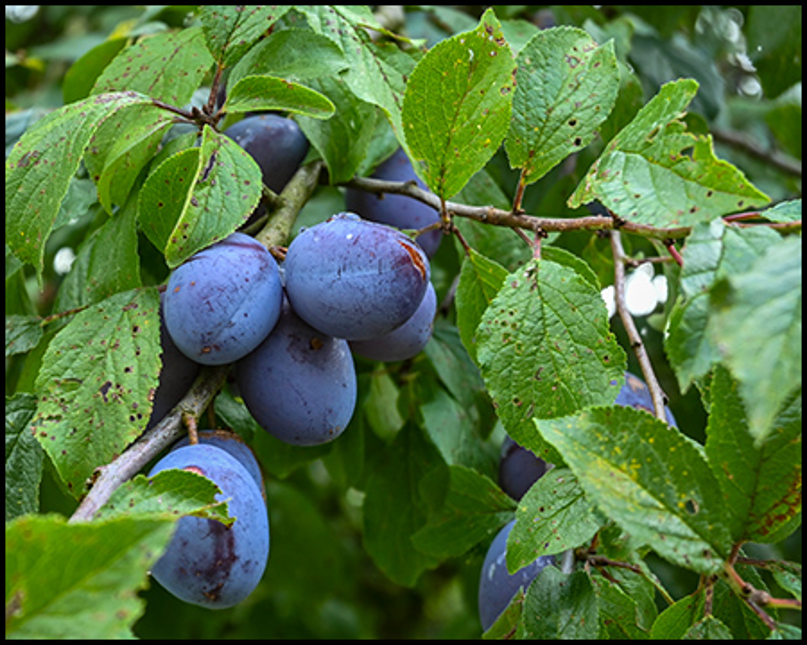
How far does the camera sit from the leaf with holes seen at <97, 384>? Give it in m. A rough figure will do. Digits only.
0.36
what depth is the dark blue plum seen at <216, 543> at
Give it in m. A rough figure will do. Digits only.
0.33
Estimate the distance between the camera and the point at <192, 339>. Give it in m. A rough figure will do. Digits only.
0.35
